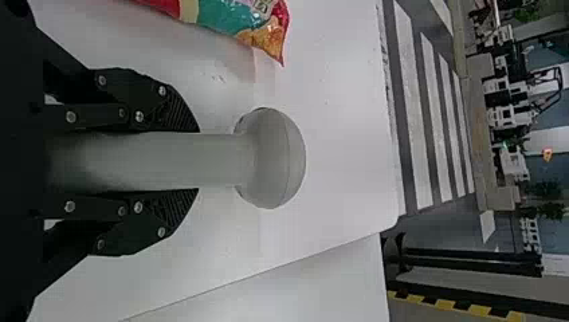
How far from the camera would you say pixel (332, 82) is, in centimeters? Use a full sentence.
The z-distance from the camera to pixel (332, 82) is 40 centimeters.

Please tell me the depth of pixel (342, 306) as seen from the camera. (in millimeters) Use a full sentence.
Pixel (342, 306) sits 426 millimeters from the camera.

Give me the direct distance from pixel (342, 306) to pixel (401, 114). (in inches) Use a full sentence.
The Euclidean distance from pixel (342, 306) to pixel (401, 114) measures 108 inches.

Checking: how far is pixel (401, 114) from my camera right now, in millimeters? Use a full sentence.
The camera is separated from pixel (401, 114) by 2870 millimeters.

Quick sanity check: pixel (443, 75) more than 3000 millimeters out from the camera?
Yes.

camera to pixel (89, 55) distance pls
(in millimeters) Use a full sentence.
Pixel (89, 55) has a depth from the camera of 179 millimeters.

